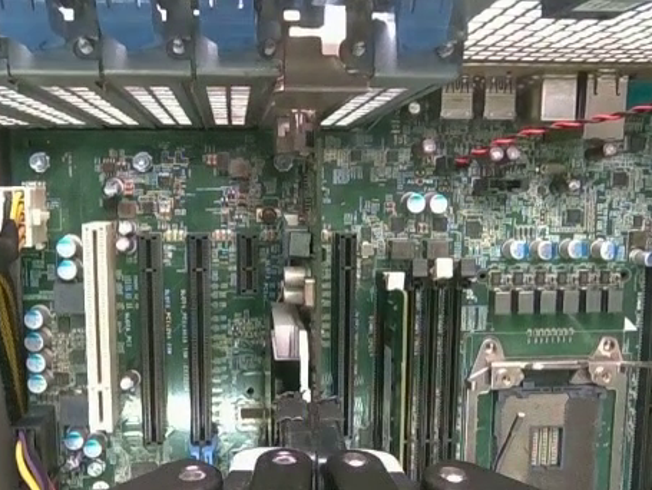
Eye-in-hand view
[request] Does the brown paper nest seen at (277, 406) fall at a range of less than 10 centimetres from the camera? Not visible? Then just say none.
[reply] none
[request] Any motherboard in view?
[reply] yes
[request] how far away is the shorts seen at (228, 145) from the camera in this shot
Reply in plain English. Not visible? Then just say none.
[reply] none
